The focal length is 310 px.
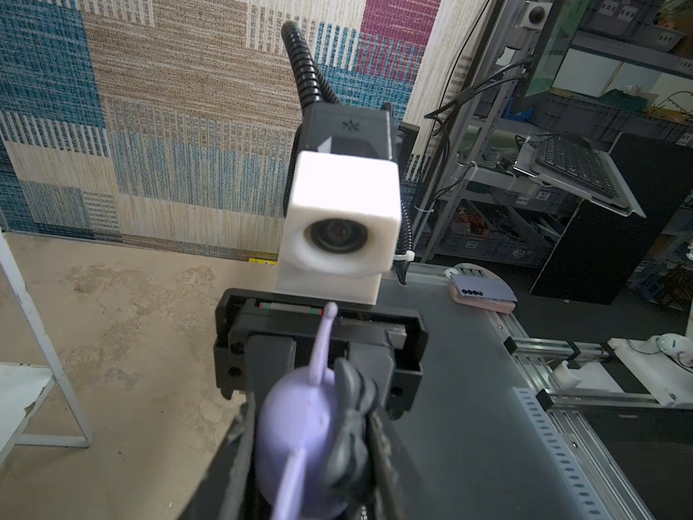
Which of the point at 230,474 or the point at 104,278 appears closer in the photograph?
the point at 230,474

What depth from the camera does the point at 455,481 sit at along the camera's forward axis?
513 mm

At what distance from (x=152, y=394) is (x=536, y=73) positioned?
0.74m

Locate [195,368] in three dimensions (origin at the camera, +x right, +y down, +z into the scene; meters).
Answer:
(-0.268, 0.178, 0.523)

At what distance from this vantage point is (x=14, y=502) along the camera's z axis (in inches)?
13.39

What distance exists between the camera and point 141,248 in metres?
0.69

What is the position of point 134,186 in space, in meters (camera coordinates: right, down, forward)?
(-0.494, -0.159, 0.658)

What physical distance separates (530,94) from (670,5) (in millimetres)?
1987

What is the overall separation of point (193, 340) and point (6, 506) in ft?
0.93

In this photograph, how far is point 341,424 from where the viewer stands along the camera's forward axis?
8.4cm

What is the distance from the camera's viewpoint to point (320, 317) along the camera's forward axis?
5.64 inches

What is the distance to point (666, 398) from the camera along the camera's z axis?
2.383 feet

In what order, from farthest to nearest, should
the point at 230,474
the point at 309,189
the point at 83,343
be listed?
the point at 83,343 > the point at 309,189 > the point at 230,474

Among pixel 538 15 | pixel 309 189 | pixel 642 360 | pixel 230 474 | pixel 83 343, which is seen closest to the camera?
pixel 230 474

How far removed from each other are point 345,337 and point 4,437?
0.35 metres

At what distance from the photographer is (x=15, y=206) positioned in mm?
648

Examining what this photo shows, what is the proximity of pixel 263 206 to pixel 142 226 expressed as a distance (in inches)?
12.37

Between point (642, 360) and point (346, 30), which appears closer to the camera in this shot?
point (346, 30)

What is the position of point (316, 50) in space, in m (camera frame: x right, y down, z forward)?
(-0.058, -0.364, 0.549)

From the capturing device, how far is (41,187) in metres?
0.63

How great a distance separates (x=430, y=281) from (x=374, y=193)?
824mm

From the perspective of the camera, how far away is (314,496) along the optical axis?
79mm

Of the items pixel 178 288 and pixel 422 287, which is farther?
pixel 422 287
